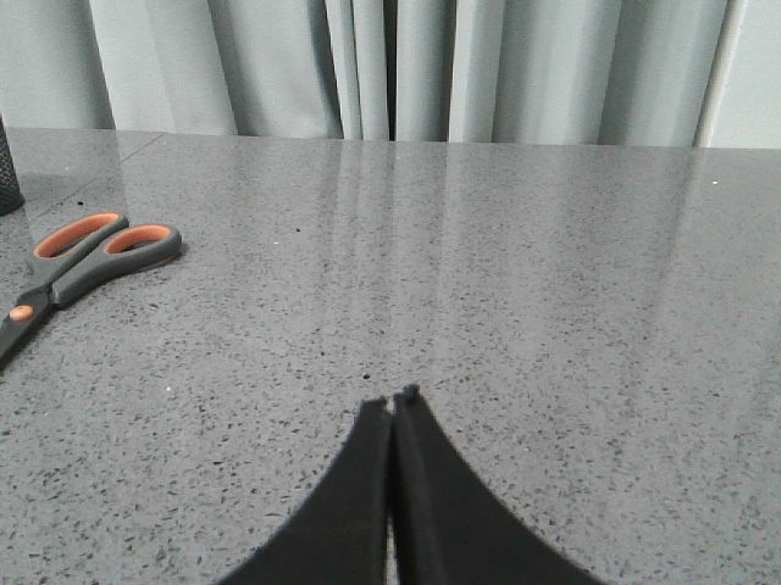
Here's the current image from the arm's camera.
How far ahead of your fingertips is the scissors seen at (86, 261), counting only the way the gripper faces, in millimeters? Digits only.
225
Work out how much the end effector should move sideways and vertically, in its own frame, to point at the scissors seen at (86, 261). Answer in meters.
0.171 to the left, then 0.038 down
